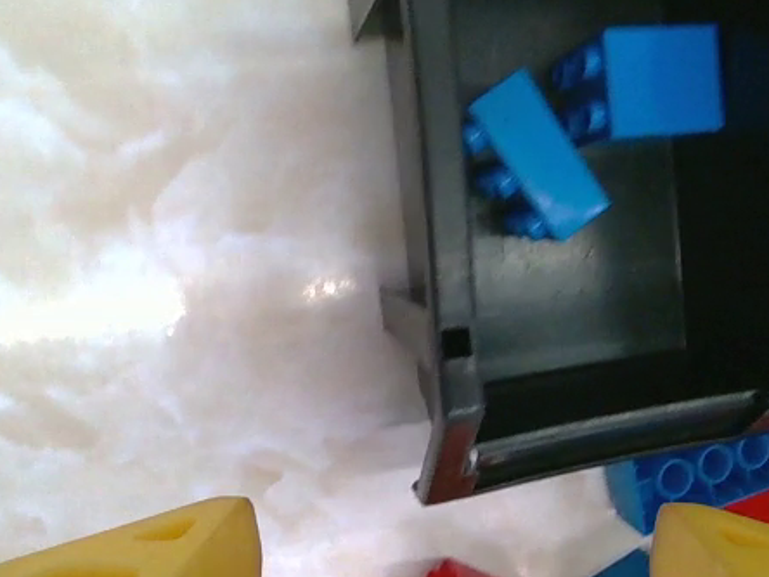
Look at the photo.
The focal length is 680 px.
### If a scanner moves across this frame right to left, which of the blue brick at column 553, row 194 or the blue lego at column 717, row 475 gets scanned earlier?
the blue lego

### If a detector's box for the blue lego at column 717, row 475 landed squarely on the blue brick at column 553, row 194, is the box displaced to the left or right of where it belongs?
left

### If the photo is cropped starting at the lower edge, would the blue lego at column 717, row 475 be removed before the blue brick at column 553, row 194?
yes

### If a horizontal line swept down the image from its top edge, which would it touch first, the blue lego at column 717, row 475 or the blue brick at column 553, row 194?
the blue brick

